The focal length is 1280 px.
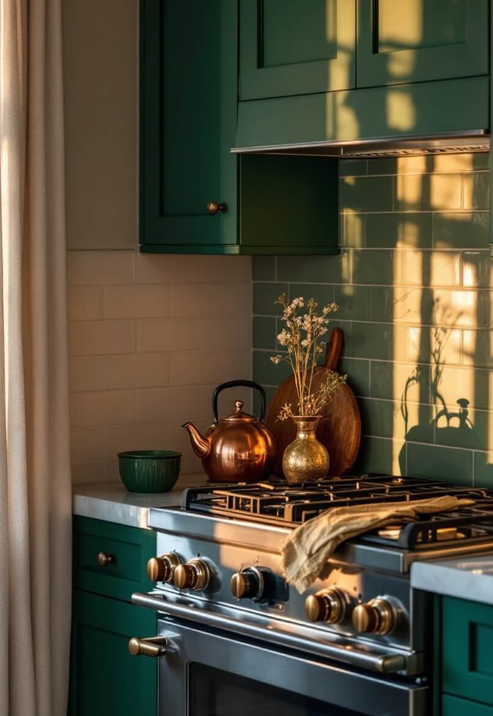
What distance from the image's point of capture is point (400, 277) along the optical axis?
339 centimetres

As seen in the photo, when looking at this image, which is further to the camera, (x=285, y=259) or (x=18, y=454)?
(x=285, y=259)

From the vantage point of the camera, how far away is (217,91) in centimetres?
336

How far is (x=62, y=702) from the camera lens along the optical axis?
3.34m

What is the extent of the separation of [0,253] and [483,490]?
4.31 feet

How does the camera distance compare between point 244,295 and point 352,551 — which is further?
point 244,295

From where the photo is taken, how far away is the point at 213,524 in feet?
9.47

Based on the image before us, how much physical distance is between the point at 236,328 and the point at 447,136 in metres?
1.26

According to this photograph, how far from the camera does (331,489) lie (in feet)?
10.2

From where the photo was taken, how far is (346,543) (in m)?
2.56

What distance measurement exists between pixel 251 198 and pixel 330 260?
1.18 feet

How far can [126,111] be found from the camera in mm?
3600

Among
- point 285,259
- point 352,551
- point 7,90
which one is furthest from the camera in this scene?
point 285,259

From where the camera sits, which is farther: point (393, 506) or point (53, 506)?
point (53, 506)

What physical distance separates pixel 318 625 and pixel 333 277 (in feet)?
4.07

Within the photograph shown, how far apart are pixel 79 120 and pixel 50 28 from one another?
0.29m

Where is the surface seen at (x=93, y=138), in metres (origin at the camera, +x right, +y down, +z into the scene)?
(-0.42, -0.61, 3.54)

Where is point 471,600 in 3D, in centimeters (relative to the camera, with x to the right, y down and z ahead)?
(41, 44, 236)

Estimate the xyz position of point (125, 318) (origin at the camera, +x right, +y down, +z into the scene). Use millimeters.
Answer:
(-344, -113, 3632)

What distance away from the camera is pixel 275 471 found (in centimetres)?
359

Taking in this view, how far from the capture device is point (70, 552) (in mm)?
3335

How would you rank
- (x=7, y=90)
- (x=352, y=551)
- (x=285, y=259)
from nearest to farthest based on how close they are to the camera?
(x=352, y=551) < (x=7, y=90) < (x=285, y=259)

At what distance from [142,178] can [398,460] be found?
3.50 feet
